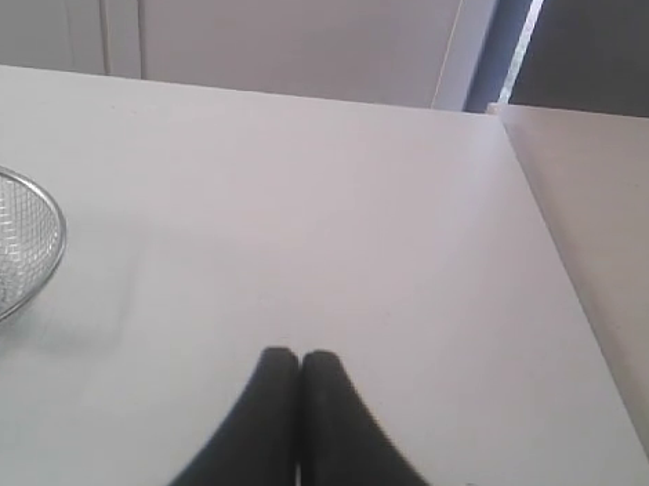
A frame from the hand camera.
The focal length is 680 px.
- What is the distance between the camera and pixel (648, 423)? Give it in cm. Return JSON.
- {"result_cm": 49.8}
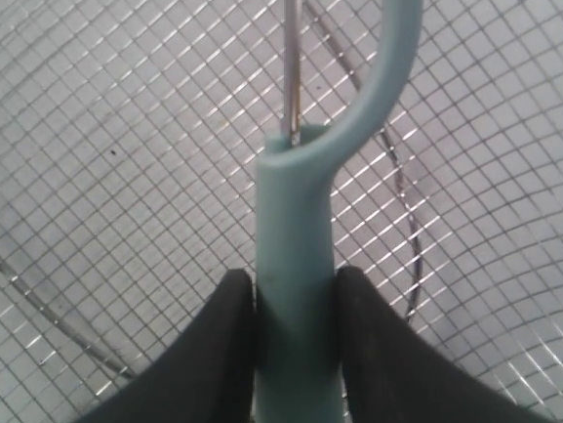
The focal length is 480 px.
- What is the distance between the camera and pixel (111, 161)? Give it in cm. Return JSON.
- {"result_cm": 29.7}
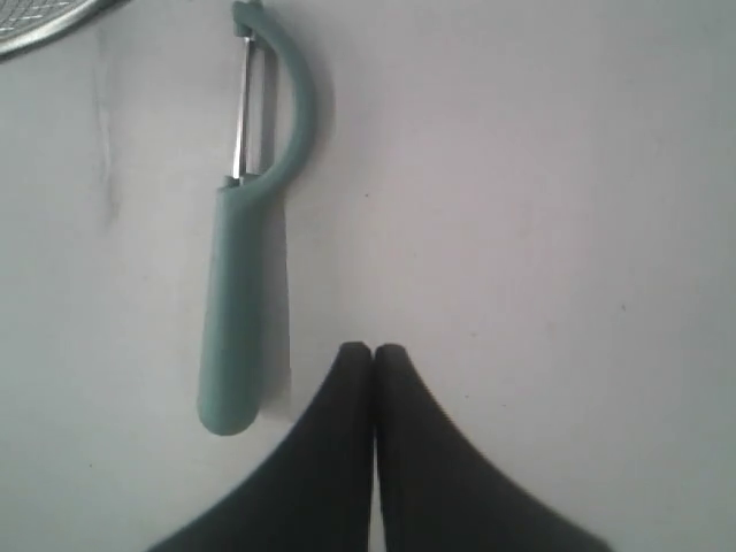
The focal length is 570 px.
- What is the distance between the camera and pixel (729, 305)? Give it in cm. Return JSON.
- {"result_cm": 19.1}
